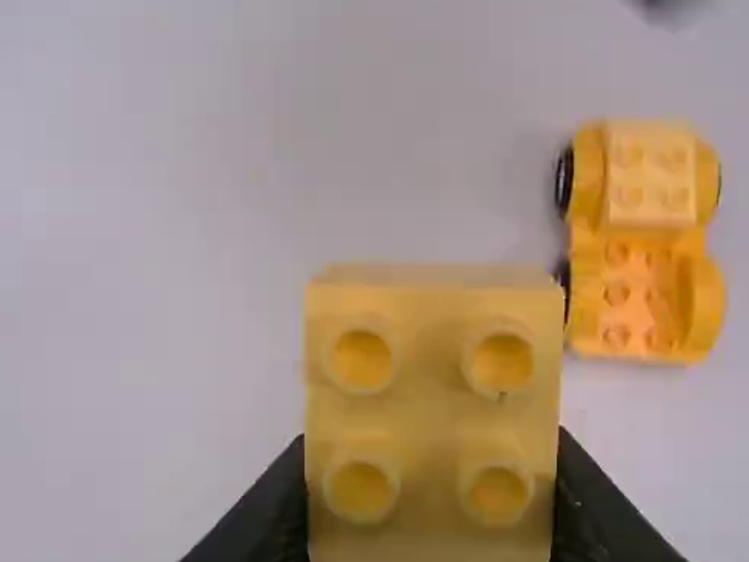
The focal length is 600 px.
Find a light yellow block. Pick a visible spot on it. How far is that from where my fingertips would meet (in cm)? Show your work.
Where the fingertips would meet: pixel (431, 461), depth: about 9.5 cm
Light yellow block: pixel (434, 361), depth: about 7.4 cm
Ahead = object depth - fingertip depth = 7.4 - 9.5 = -2.1 cm
Right of the fingertips: about 0.0 cm
Down from the fingertips: about -2.0 cm
Total distance = sqrt(ahead^2 + right^2 + down^2) = sqrt((-2.1)^2 + 0.0^2 + (-2.0)^2) = 2.9 cm
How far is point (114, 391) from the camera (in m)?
0.248
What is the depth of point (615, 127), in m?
0.231
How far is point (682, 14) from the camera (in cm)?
28.4
